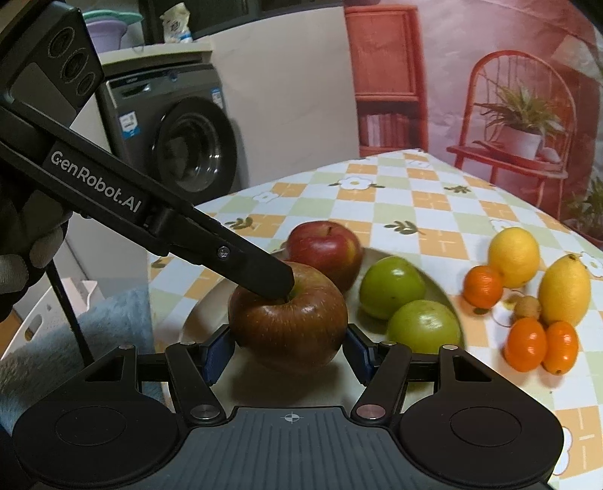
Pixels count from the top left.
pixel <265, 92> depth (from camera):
104.2 cm
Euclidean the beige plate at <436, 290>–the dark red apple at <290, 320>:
13.1 cm
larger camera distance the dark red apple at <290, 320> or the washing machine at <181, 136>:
The washing machine
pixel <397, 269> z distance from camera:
18.5 cm
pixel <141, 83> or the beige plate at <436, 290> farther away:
Pixel <141, 83>
